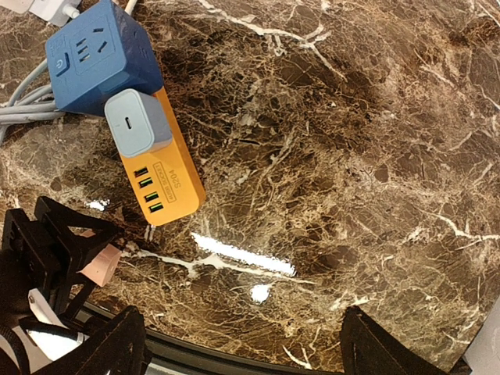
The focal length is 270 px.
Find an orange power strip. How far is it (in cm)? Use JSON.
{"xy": [164, 177], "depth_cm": 20.4}
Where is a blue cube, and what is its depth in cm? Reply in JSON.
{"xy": [99, 55], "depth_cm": 13.1}
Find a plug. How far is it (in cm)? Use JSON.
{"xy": [137, 123], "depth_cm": 15.6}
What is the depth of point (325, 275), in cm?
24.6
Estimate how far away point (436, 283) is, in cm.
24.5
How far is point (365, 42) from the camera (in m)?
0.21
